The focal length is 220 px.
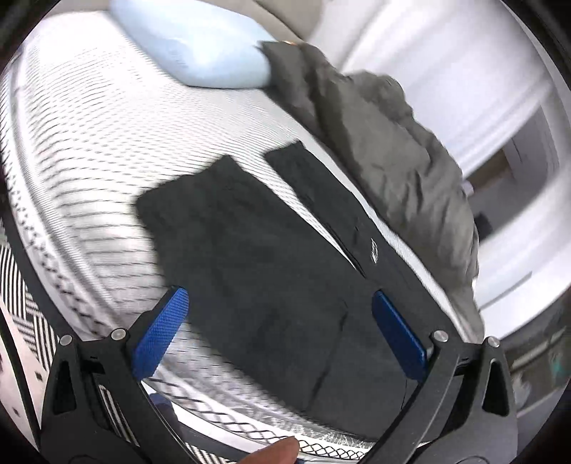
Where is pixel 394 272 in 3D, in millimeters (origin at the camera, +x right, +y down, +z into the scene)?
(232, 82, 390)

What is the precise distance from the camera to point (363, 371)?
0.188 meters

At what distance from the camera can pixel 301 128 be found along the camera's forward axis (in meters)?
0.551

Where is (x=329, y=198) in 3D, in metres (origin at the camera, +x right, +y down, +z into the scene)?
(0.091, -0.058, 0.374)

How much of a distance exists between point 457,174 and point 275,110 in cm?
68.9

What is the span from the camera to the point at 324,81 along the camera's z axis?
529 mm

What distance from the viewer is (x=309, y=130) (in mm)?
593

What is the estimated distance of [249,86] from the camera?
474 mm

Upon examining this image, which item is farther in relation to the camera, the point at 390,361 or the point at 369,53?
the point at 369,53

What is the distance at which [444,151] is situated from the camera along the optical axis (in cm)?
64.9

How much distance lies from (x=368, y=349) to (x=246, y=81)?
57.5 cm

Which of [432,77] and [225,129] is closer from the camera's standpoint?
[225,129]

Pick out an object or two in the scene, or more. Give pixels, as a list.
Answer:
- dark doorway [489,175]

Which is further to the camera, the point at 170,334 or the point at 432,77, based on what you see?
the point at 432,77

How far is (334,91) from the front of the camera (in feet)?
1.728

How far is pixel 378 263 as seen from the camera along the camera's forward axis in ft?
1.183

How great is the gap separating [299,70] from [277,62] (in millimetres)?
75

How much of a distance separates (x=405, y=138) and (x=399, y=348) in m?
0.766
